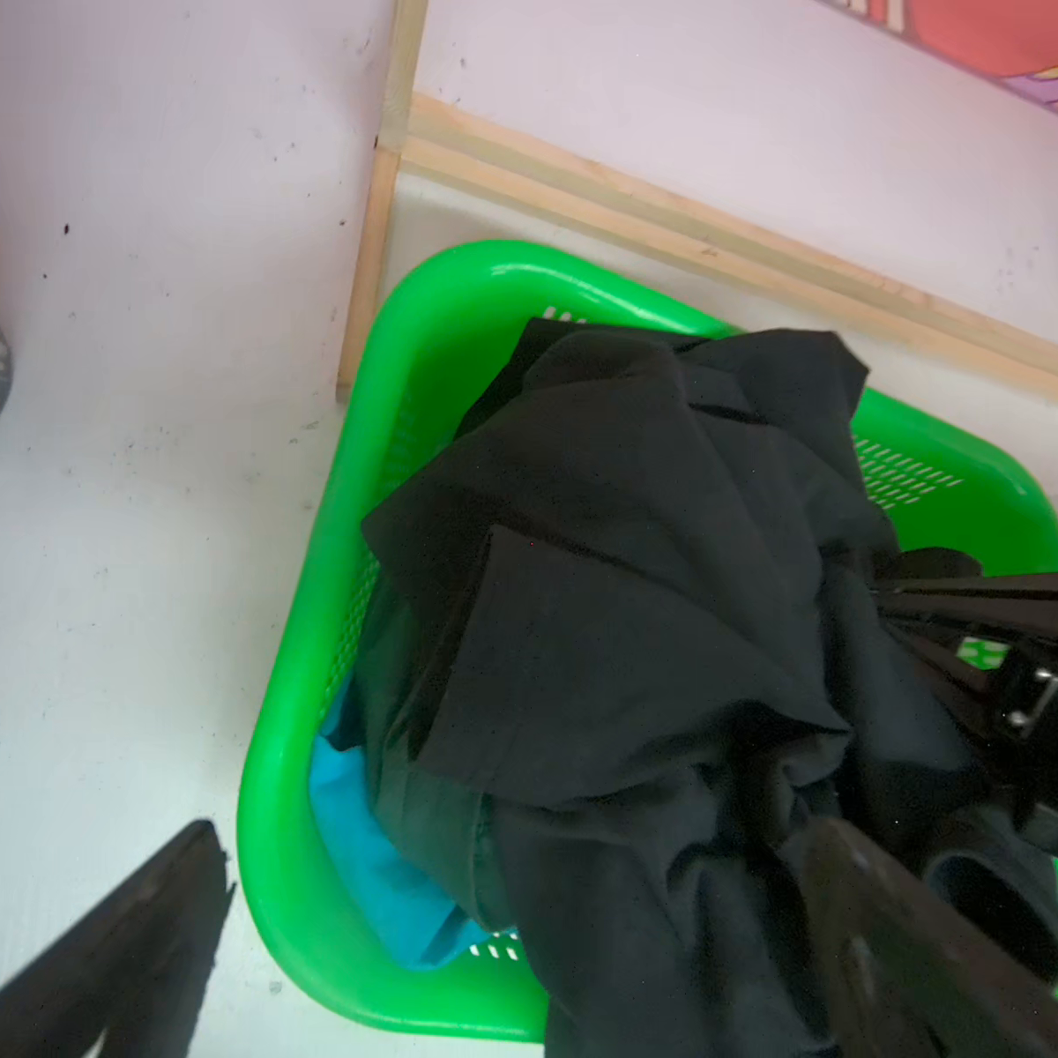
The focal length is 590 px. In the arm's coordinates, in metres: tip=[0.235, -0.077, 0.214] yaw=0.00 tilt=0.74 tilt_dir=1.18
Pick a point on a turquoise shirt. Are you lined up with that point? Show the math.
Turquoise shirt: at (382, 850)
Where the gripper would land if it went straight down: (413, 763)
Offset right in the image ≈ -0.005 m
Offset up in the image ≈ -0.029 m
Image right, in the arm's axes = (cos(yaw), sin(yaw)) = (cos(0.00), sin(0.00)) = (1.000, 0.000)
Image up, in the arm's axes = (-sin(yaw), cos(yaw)) = (0.000, 1.000)
Move = offset right · image right + offset up · image up = -0.005 · (1.000, 0.000) + (-0.029) · (0.000, 1.000) = (-0.005, -0.029) m
New position = tip + move = (0.235, -0.077) + (-0.005, -0.029) = (0.230, -0.106) m
Length of the move = √((-0.005)² + (-0.029)²) = 0.029 m
Lined up (within 0.02 m)? 0.029 ≥ 0.02, so no
